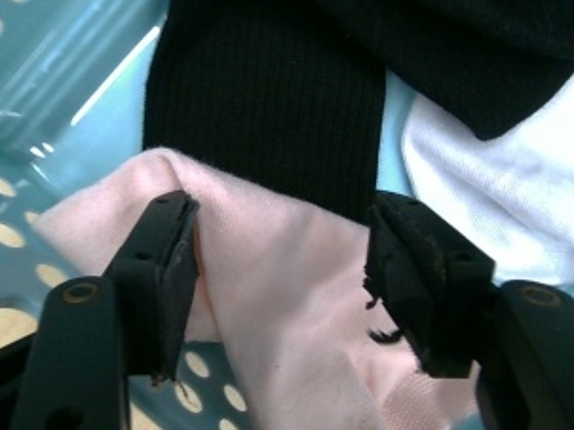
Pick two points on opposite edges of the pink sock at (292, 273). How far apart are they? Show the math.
Real size ~ 4.4 cm
Opposite edges: (225, 349), (343, 217)
Apparent size = sqrt((343 - 225)**2 + (349 - 217)**2) = 177 px
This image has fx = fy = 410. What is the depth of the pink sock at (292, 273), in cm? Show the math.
Depth = focal length * real size / apparent size = 410 * 4.4 / 177 = 10.2 cm
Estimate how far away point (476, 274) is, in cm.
7.0
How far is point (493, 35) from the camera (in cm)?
9.8
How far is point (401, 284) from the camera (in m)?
0.083
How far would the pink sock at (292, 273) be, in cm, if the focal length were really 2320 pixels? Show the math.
Depth = focal length * real size / apparent size = 2320 * 4.4 / 177 = 57.7 cm
